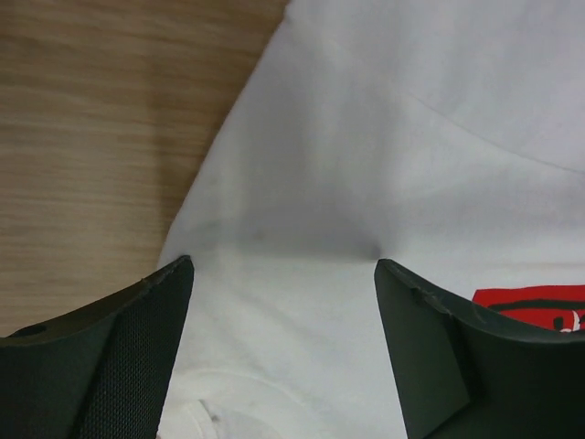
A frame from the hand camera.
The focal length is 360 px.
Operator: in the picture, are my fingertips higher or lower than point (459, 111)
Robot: The fingertips are lower in the picture.
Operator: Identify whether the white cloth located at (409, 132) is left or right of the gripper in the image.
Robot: Hmm, right.
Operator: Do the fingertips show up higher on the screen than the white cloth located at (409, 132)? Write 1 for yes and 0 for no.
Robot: 0.
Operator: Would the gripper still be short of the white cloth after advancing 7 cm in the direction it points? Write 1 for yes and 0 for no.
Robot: 0
